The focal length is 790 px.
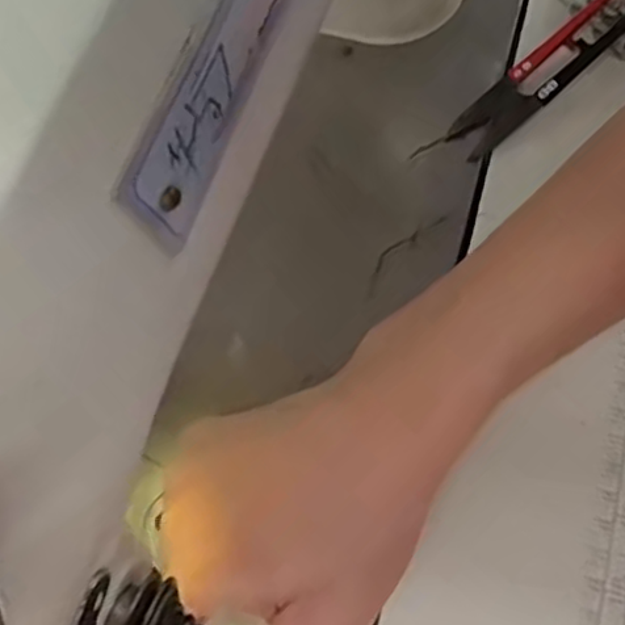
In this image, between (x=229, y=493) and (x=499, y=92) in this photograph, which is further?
(x=499, y=92)

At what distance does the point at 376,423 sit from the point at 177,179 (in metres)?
0.15

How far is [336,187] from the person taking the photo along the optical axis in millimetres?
351

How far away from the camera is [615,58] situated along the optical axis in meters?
0.33

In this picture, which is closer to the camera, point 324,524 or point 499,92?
point 324,524

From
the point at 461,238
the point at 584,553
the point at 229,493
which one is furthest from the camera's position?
the point at 461,238

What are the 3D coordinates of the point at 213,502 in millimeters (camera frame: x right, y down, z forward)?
(-28, 55, 241)

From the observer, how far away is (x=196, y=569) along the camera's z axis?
0.23 meters

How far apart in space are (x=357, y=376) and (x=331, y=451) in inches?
1.12

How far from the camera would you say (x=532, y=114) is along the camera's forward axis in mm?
326

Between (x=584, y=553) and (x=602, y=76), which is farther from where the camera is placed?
(x=602, y=76)

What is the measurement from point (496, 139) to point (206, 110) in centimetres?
22.3

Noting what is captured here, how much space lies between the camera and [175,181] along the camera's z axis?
0.409 feet

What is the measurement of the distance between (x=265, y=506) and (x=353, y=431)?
0.04 metres

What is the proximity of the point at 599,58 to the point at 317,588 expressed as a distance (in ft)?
0.80

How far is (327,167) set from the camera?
34.8 centimetres

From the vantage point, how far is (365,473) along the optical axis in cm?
25.6

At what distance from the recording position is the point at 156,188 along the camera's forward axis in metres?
0.12

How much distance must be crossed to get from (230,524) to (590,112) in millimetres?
233

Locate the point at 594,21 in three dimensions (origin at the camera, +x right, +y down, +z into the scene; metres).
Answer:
(0.125, -0.130, 0.332)

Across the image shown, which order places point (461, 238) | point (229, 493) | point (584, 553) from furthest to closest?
point (461, 238) → point (584, 553) → point (229, 493)

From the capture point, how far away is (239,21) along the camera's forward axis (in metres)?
0.13

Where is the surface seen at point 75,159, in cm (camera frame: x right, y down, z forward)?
(-3.1, -2.0, 10.6)
